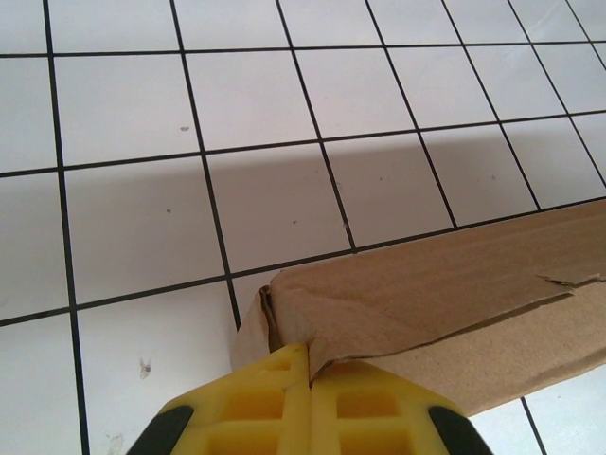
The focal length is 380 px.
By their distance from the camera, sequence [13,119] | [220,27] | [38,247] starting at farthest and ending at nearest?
[220,27] > [13,119] > [38,247]

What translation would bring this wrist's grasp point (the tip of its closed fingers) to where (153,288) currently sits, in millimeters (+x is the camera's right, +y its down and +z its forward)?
(-101, 5, 158)

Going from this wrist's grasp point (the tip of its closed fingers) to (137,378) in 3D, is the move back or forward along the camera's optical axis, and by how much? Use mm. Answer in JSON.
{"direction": "forward", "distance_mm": 138}

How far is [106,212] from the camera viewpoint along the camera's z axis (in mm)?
260

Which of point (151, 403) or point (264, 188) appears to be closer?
point (151, 403)

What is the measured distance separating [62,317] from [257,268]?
127 millimetres

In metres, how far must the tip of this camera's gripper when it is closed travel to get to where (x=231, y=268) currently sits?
0.182

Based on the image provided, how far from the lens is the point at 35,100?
0.274 m

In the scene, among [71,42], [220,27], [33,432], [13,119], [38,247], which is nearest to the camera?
[33,432]

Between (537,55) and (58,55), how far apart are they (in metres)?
0.494

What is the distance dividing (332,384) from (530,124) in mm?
423

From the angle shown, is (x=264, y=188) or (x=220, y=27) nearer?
(x=264, y=188)

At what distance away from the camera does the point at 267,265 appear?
10.84 inches

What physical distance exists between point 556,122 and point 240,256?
37.2 cm

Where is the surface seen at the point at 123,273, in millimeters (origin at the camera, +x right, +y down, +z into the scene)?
(-119, 29, 250)

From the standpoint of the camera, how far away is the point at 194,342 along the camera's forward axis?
9.69 inches

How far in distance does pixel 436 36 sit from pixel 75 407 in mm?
459

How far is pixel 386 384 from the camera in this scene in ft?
0.235

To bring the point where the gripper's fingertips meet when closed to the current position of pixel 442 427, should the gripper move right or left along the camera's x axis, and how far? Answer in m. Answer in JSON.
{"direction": "right", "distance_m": 0.021}

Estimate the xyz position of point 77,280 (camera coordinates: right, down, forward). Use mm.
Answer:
(-146, 33, 242)

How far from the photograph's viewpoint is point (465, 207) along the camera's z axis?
33.6 cm

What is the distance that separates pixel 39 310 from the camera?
23.1cm

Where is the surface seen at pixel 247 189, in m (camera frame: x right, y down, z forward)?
(-0.042, -0.031, 0.291)

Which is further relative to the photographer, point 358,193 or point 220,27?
point 220,27

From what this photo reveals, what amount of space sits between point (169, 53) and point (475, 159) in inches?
11.59

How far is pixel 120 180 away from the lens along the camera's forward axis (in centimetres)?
27.0

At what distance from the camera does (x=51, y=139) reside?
0.879 ft
